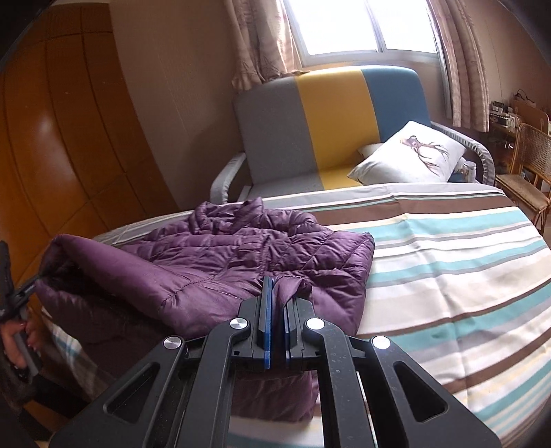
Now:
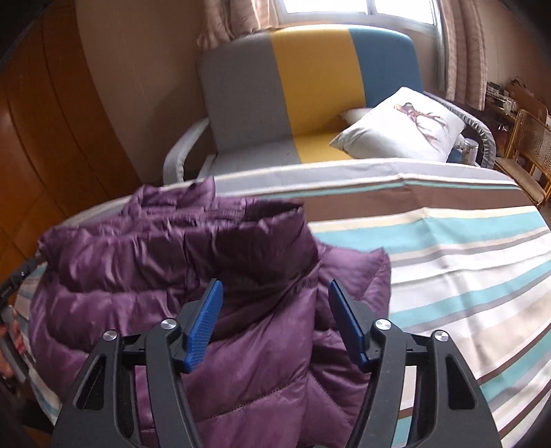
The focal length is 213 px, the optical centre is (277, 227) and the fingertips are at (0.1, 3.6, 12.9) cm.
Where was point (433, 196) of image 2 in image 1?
[415, 206]
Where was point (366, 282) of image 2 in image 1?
[355, 245]
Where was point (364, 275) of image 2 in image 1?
[354, 242]
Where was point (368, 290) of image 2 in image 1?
[357, 249]
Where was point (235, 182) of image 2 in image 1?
[274, 202]
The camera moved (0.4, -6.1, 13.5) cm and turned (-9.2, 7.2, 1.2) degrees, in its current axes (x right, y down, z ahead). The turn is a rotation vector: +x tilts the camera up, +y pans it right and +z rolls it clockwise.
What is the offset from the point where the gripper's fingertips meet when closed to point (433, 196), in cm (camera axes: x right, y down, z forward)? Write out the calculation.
Same point in image 1: (415, 206)
Lens distortion: too large to triangulate
Depth by eye ≈ 23.9 cm
Right of the camera ≈ 22.1 cm
Down from the camera ≈ -4.3 cm
Offset = (right, down, depth) − fingertips = (22.1, -4.3, 23.9) − (0.1, 3.6, 12.9) = (22.0, -7.9, 11.0) cm
Between the fingers? no
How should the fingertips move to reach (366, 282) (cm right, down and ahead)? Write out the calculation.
Same point in image 1: (355, 245)
Lens distortion: small
With the camera's turn undone = (355, 245) rotated by (9.2, -7.2, -1.2) degrees = (326, 209)
Parallax in y = 209 − 282 = -73 px
Pixels from centre = 209 − 227 = -18 px
Depth = (focal length × move down − pixels from centre × move ahead) ÷ parallax = (213 × (-6.1) − (-18) × 13.5) ÷ (-73) = (-1299.3 − (-243)) ÷ (-73) = -1056.3 ÷ (-73) = 14.5 cm
Right of the camera ≈ 6.6 cm
Down from the camera ≈ 4.1 cm
Offset = (right, down, depth) − fingertips = (6.6, 4.1, 14.5) − (0.1, 3.6, 12.9) = (6.5, 0.5, 1.6) cm
Between the fingers? no
